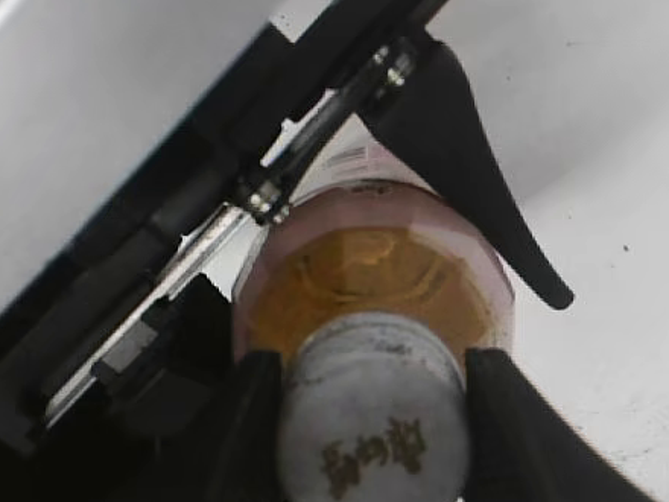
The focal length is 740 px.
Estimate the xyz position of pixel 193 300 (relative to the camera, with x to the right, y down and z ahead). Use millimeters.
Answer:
(-34, 12, 182)

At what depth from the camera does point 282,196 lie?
141 millimetres

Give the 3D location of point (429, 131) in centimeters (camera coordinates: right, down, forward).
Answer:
(1.9, -2.4, 14.9)

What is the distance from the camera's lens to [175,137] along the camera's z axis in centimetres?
12.7

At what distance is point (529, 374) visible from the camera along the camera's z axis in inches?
12.76

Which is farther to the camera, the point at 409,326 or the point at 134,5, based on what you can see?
the point at 409,326

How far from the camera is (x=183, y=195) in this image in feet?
0.424

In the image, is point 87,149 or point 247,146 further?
point 247,146

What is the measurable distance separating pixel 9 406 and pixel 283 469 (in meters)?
0.092

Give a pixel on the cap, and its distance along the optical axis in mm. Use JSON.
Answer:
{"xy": [376, 444], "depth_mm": 103}

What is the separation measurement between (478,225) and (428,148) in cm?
2.2

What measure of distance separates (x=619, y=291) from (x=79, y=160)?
0.917ft

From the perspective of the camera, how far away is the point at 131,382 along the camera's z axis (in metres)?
0.164

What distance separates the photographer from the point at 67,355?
0.554 feet

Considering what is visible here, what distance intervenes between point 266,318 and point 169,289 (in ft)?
0.126

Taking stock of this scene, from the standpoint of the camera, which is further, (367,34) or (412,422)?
(367,34)

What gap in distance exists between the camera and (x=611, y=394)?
0.323 m

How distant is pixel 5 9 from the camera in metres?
0.072
